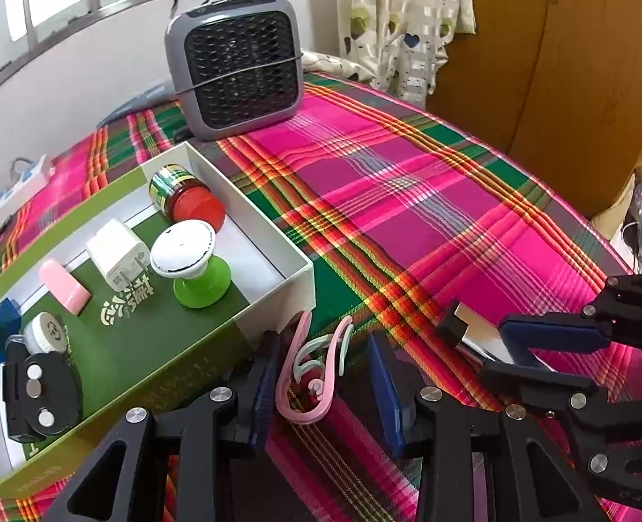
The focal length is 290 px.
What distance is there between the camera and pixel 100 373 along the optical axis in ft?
0.364

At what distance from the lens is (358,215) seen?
0.176m

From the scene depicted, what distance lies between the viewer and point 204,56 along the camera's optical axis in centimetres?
17.3

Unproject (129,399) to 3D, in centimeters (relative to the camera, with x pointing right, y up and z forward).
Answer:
(-7.0, -5.0, 7.9)

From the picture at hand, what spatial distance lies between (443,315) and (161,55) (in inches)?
24.90

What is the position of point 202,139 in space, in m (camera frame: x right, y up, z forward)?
(-0.109, 0.113, 0.235)

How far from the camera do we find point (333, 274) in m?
0.150

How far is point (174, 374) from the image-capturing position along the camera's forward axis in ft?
0.296

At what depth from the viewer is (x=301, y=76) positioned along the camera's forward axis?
236mm

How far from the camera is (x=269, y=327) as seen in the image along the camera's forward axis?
0.381 feet

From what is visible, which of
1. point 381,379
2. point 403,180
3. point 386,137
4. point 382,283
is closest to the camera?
point 381,379

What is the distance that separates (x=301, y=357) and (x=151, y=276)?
0.101 metres

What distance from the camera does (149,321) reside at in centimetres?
13.2

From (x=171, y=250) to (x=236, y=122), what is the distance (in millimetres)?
160

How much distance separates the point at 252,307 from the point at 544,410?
119 mm

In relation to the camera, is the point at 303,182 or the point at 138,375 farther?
the point at 303,182

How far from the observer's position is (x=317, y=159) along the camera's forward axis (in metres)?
0.215

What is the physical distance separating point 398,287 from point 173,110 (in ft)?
1.206

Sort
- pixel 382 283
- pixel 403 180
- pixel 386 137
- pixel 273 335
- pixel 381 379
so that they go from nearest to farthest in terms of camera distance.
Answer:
pixel 381 379 → pixel 273 335 → pixel 382 283 → pixel 403 180 → pixel 386 137

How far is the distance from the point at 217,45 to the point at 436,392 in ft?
0.849

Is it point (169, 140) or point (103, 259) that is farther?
point (169, 140)

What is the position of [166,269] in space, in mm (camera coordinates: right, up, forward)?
(-67, -3, 112)

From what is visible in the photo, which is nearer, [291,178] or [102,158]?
[291,178]
